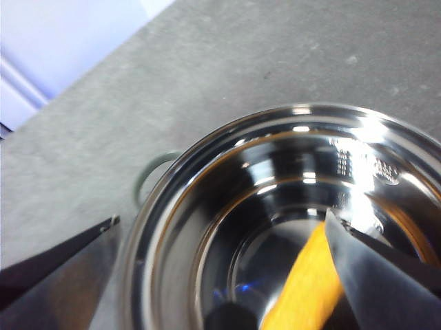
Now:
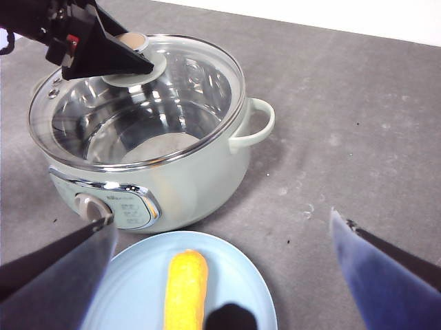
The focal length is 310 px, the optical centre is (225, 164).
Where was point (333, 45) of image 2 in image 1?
out of view
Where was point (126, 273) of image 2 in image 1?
out of view
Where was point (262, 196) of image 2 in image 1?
out of view
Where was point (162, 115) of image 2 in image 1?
[309, 207]
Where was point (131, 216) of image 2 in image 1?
out of view
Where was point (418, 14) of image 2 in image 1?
out of view
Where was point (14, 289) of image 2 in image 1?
on the gripper
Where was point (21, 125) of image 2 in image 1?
[133, 166]
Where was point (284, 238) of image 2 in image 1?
out of view
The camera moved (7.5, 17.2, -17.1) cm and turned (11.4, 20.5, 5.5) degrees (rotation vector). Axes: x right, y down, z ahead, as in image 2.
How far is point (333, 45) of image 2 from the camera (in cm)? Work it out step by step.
Match in image 1: out of view, so can't triangulate
Depth ≈ 63.2 cm
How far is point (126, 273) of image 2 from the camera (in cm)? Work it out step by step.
Match in image 1: out of view, so can't triangulate
Depth ≈ 34.4 cm
